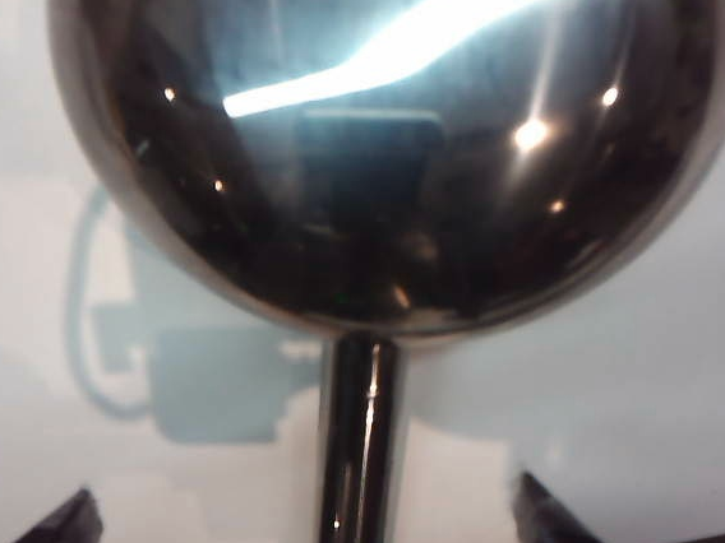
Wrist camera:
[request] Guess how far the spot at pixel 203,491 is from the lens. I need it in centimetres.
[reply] It's 15.5 centimetres away.
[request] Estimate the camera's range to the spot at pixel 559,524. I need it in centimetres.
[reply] The camera is 8.4 centimetres from the spot at pixel 559,524.
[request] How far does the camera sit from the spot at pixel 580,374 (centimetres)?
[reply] Depth: 13.9 centimetres.
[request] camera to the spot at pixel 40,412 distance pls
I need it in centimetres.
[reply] Somewhere near 14.9 centimetres.
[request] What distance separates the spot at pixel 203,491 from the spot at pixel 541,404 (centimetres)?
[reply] 9.1 centimetres
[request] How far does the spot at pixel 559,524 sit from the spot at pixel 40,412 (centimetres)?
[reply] 12.8 centimetres
